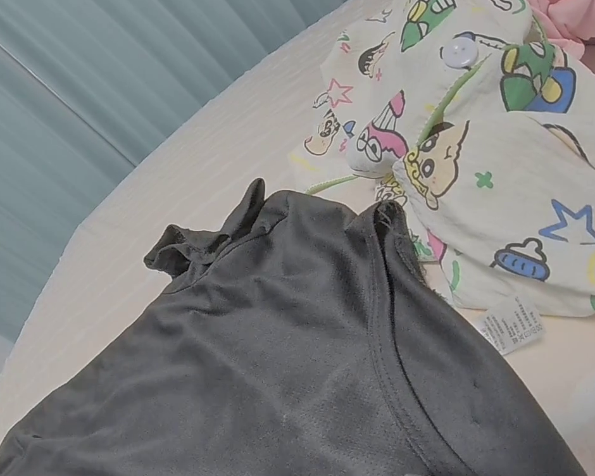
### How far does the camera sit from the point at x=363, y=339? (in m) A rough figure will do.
0.16 meters, roughly.

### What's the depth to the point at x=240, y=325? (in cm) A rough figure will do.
Approximately 21 centimeters.

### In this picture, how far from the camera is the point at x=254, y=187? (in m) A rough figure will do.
That's 0.30 meters.

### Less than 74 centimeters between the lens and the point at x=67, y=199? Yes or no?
no

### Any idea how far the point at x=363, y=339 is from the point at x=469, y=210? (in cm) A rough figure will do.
Estimated: 8 centimeters.

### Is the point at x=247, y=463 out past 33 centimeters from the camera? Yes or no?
no

